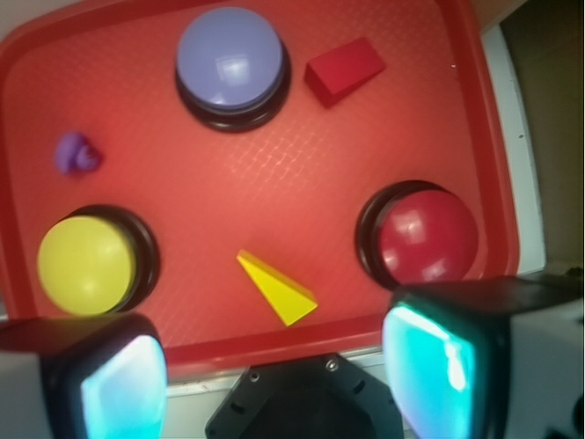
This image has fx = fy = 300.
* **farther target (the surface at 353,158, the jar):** Jar not found
* **lavender button position in the image:** 228,57
* **the surface at 94,230 z distance from camera:** 0.204m
* **the surface at 351,403 range from camera:** 0.226m
